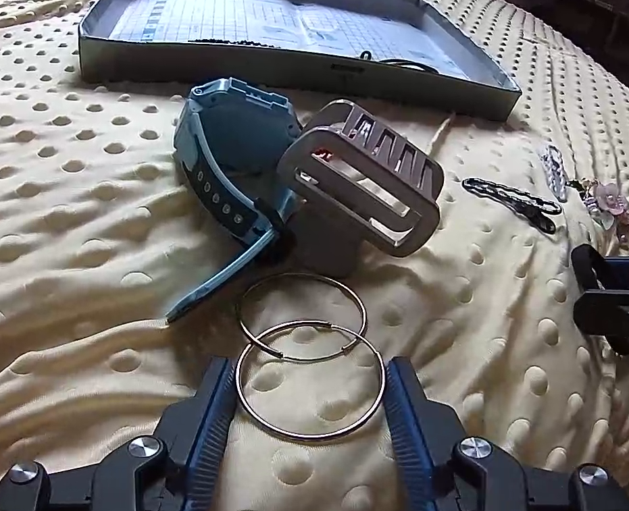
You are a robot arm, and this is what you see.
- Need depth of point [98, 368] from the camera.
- 4.0 inches.
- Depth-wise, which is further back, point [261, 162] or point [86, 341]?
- Point [261, 162].
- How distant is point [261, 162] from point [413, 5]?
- 16.0 inches.
